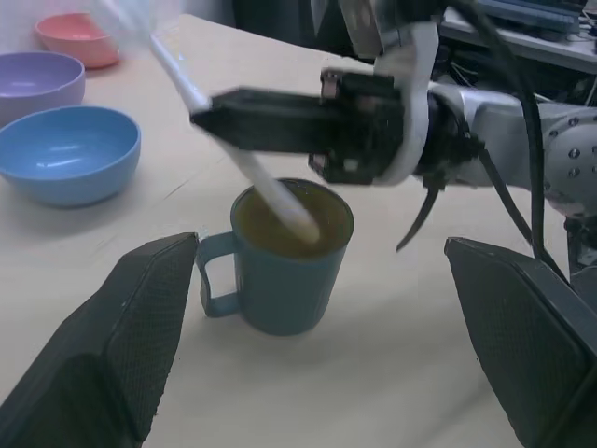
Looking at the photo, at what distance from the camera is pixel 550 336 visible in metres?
0.06

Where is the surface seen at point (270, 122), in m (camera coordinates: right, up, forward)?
(-0.013, 0.047, 0.169)

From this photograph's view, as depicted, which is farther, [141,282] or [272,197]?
[272,197]

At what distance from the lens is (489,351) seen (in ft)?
0.26

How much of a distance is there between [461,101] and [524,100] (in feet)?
0.10

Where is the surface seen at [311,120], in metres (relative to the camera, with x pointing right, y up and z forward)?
(0.006, 0.049, 0.174)

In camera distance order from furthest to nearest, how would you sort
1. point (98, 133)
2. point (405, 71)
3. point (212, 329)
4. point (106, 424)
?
point (98, 133) → point (212, 329) → point (405, 71) → point (106, 424)

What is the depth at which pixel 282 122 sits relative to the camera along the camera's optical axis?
17.0 cm

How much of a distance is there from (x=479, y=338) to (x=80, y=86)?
570 millimetres

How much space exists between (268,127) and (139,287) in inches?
4.67

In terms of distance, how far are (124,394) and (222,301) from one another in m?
0.23

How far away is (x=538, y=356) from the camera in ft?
0.21

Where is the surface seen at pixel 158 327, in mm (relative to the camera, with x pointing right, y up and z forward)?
(-28, -20, 72)

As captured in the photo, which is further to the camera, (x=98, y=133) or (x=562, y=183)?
(x=98, y=133)

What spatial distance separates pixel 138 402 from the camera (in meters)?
0.07

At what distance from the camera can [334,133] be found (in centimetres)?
18.1

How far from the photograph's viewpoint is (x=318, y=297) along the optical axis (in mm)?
261

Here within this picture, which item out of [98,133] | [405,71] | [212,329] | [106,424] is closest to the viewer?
[106,424]

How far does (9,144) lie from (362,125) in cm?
37.1

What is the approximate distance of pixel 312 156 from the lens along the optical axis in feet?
0.64

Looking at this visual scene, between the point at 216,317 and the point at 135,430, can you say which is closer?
the point at 135,430

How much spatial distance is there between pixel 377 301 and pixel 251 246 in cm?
13.4

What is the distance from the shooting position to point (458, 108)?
0.20 metres
